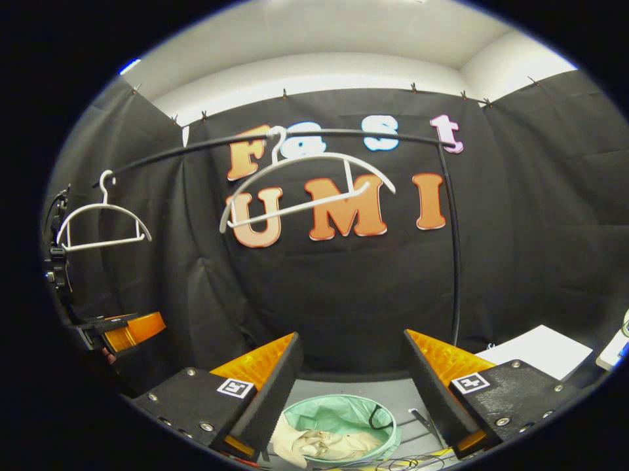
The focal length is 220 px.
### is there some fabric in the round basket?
yes, there's some cream-coloured fabric in it.

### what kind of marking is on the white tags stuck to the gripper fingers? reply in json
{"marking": "black and white square fiducial pattern"}

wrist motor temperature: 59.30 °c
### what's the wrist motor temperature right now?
59.30 °c

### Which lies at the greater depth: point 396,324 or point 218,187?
point 218,187

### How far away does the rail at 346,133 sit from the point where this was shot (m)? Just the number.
0.420

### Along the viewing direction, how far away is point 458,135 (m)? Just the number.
0.888

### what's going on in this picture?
a fisheye view from a gripper shows white hangers on a black rail, a round green basket with cream fabric in it, and colourful letters on a black curtain.

